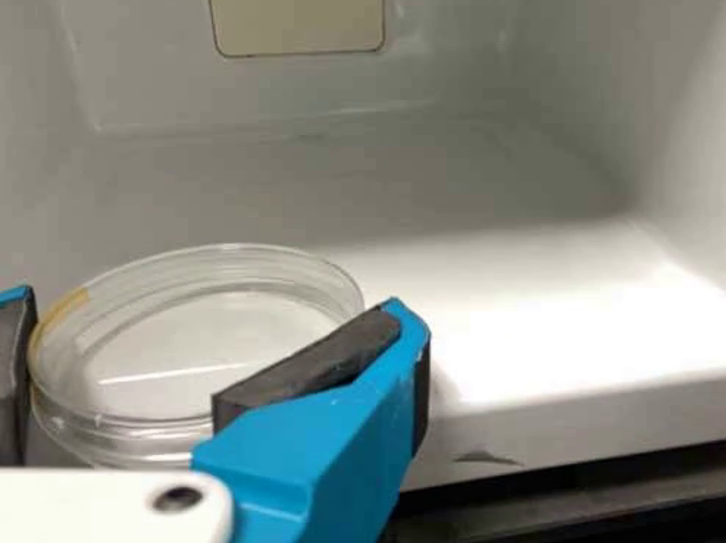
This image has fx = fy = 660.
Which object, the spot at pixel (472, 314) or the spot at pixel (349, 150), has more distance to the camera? the spot at pixel (349, 150)
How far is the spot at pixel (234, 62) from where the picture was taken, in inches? 16.8 inches
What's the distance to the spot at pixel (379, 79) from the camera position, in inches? 17.5 inches
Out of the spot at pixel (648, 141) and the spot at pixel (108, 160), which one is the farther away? the spot at pixel (108, 160)
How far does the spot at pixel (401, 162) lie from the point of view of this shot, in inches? 16.6 inches
